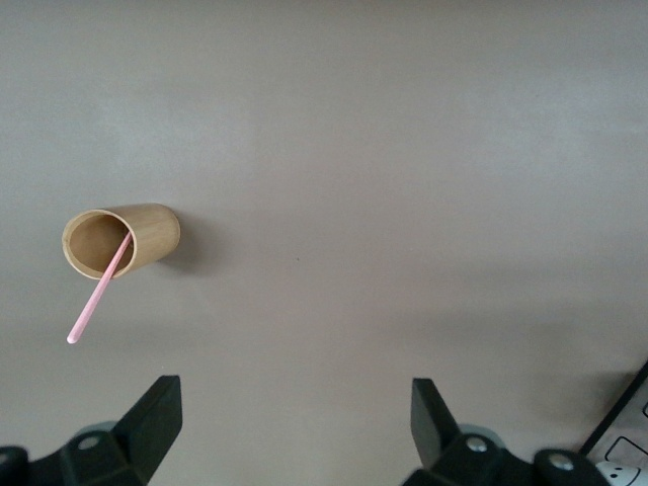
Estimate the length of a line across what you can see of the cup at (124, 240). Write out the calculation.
Physical size ≈ 13.9 cm
Edge pixels: (63, 248), (179, 234)
Size in the image = √((179 − 63)² + (248 − 234)²) = 117 px
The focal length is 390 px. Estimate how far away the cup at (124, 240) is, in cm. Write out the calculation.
Distance from the camera = focal length × physical size ÷ size in the image = 390 × 13.9 ÷ 117 = 46.3 cm
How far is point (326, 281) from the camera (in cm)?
55.6
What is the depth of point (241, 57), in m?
0.51
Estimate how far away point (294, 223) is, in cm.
54.3
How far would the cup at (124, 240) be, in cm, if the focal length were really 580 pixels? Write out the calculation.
Distance from the camera = focal length × physical size ÷ size in the image = 580 × 13.9 ÷ 117 = 68.9 cm
